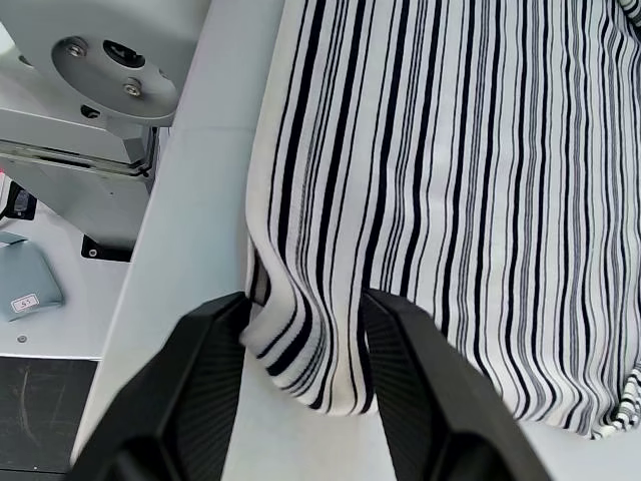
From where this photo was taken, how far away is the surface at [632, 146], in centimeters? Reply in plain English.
Measured from the camera, the surface at [632, 146] is 17.4 centimetres away.
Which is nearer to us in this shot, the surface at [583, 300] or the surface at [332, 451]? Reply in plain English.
Of the surface at [583, 300] and the surface at [332, 451], the camera is closer to the surface at [332, 451].
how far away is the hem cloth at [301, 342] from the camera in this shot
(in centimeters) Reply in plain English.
The scene depth at the hem cloth at [301, 342] is 9.4 centimetres.
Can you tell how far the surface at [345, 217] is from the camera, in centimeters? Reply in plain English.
From the viewpoint of this photo, the surface at [345, 217] is 11.4 centimetres away.
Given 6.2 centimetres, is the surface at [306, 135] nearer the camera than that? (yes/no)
No
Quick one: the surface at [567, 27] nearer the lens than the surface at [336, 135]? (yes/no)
No
